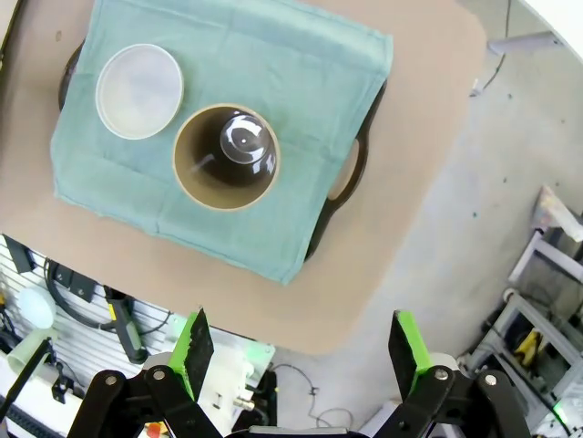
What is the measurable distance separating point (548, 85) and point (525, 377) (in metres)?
1.451

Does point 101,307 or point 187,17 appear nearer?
point 187,17

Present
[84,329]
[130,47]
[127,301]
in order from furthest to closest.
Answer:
1. [84,329]
2. [127,301]
3. [130,47]

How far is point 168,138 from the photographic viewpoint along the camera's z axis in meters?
0.394

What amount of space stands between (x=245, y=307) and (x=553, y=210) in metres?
1.557

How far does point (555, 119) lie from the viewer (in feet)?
4.022

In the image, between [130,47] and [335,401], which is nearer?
[130,47]

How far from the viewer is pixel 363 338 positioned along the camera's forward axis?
1.618 metres

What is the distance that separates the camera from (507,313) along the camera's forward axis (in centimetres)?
146.8

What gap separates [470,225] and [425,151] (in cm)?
120.4

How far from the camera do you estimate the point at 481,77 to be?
1.180m

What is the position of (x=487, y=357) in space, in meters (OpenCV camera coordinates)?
(1.101, 0.724, 1.539)

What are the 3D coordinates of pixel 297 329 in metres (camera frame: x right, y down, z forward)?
(0.008, 0.163, 0.517)

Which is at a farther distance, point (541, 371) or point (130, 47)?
point (541, 371)

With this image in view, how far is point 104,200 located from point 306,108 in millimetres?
300

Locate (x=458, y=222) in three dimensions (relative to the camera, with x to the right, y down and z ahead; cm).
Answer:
(77.6, -3.1, 141.1)

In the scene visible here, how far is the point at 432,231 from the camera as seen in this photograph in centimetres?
142.4

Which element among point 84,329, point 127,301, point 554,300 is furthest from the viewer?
point 554,300

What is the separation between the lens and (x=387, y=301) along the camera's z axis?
1548mm

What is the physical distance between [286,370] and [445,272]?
980mm

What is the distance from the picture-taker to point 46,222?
43.5cm

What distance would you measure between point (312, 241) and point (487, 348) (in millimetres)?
1655

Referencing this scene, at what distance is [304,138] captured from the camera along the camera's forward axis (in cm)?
40.2
